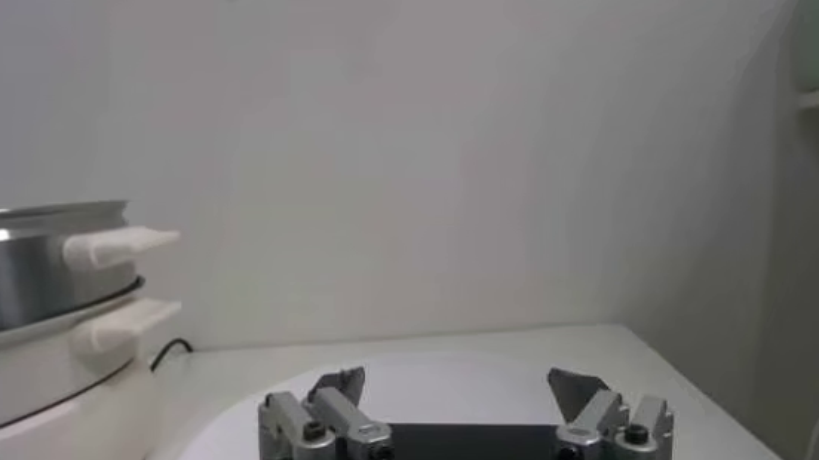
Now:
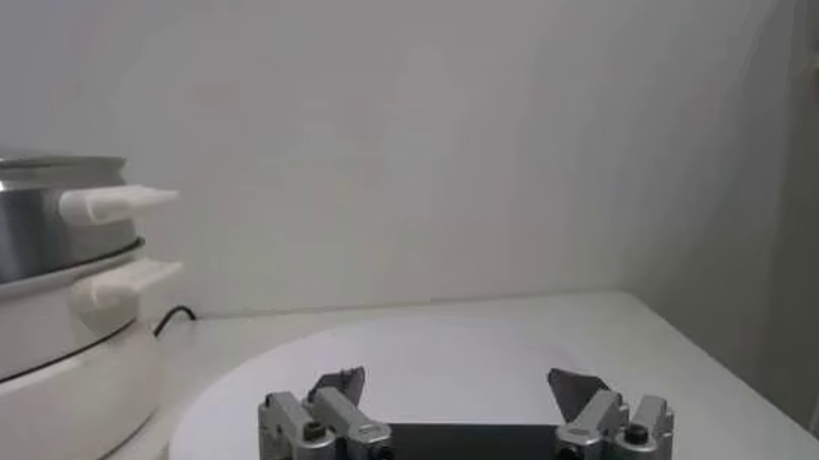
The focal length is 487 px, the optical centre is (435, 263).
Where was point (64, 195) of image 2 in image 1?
[68, 241]
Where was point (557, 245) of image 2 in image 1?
[552, 278]
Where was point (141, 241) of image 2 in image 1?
[141, 280]
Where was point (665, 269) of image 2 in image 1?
[659, 301]
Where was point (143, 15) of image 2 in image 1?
[148, 55]
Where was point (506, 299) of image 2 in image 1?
[502, 331]
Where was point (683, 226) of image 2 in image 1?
[675, 259]
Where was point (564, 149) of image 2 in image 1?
[558, 184]
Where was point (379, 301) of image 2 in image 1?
[375, 334]
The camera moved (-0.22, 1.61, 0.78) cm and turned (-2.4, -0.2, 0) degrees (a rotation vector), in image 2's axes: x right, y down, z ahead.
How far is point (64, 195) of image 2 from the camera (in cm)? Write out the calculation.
In image 1: (68, 241)
Lens distortion: small
Without the rotation = (68, 241) rotated by (2.4, 0.2, 0) degrees = (70, 221)
Parallax in y = 221 − 195 = 26 px
Pixels from centre = 221 − 263 = -42 px
Depth = (focal length × move down − pixels from centre × move ahead) ÷ parallax = (487 × 1.61 − (-42) × 0.78) ÷ 26 = (784.07 − (-32.76)) ÷ 26 = 816.83 ÷ 26 = 31.4 cm
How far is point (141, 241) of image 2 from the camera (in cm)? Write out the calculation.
In image 1: (141, 280)
Lens distortion: small
Without the rotation = (141, 280) rotated by (2.4, 0.2, 0) degrees = (143, 260)
Parallax in y = 260 − 241 = 19 px
Pixels from centre = 260 − 263 = -3 px
Depth = (focal length × move down − pixels from centre × move ahead) ÷ parallax = (487 × 1.61 − (-3) × 0.78) ÷ 19 = (784.07 − (-2.34)) ÷ 19 = 786.41 ÷ 19 = 41.4 cm
